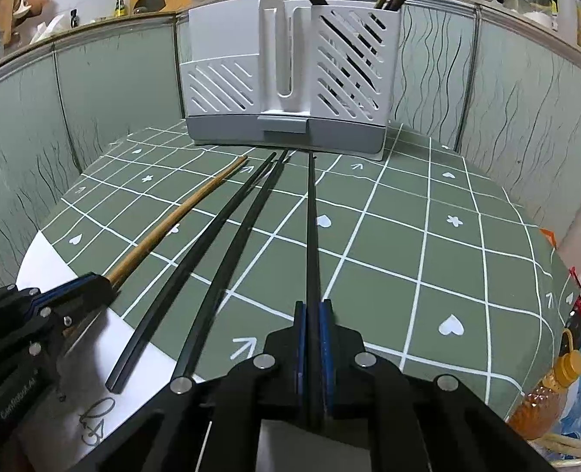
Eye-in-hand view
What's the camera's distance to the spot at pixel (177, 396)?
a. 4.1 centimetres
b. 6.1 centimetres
b.

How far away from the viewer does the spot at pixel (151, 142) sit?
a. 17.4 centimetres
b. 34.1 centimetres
b.

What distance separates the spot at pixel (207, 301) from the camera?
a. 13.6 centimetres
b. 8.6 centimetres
a.

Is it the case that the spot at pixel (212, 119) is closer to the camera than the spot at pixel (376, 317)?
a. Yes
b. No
b.

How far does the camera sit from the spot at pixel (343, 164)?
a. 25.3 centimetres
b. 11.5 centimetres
a.

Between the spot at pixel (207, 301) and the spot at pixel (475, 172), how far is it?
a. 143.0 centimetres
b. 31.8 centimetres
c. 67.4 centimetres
b.

